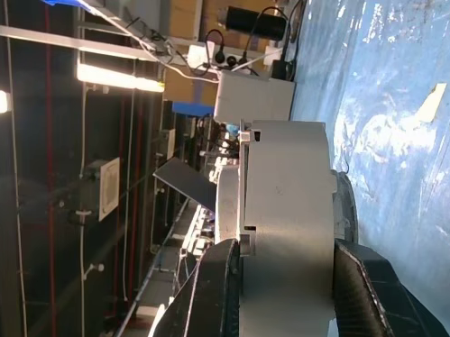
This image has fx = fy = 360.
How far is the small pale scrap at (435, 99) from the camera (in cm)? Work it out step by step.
True span ~ 2.5 cm
Opposite edges: (421, 121), (446, 83)
Span in pixels = sqrt((446 - 421)**2 + (121 - 83)**2) = 45 px
Depth = focal length * true span / span in pixels = 360 * 2.5 / 45 = 20.0 cm
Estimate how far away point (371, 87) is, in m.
0.309
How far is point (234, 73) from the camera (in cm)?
80.8
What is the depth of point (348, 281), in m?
0.081
